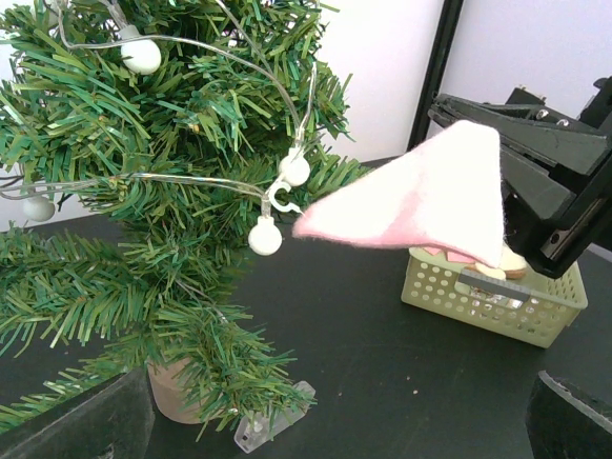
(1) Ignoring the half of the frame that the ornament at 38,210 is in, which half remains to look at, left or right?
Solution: Right
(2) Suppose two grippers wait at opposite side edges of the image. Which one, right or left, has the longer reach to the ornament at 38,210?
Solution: Right
